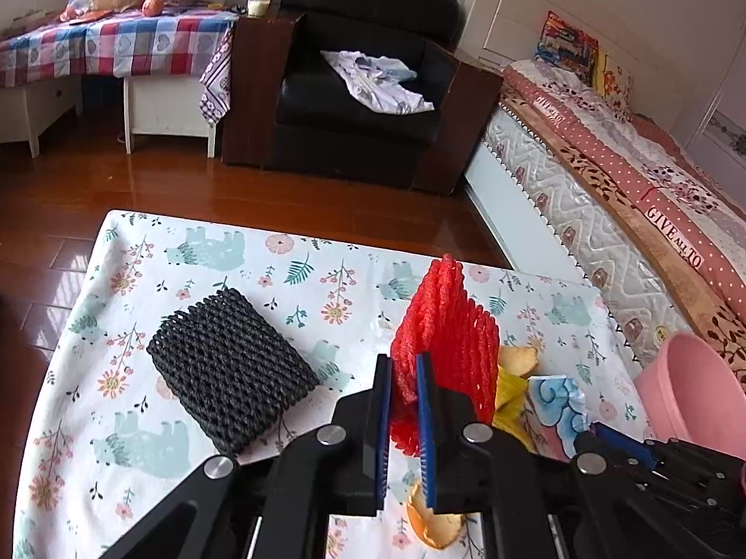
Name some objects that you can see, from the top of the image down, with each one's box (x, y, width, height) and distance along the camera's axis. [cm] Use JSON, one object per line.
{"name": "white cloth", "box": [321, 50, 113, 65], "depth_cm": 112.8}
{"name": "black woven mat", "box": [147, 287, 171, 166], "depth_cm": 19.6}
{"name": "orange peel", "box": [404, 481, 60, 69], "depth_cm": 16.8}

